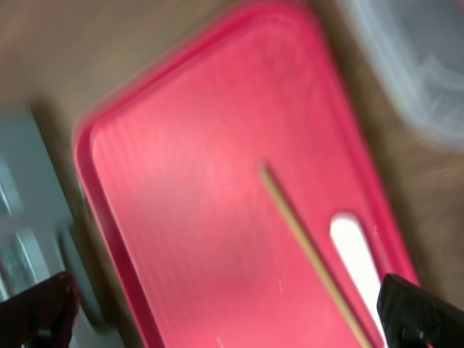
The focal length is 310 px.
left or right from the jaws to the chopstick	right
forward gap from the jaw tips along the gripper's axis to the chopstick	16.9 cm
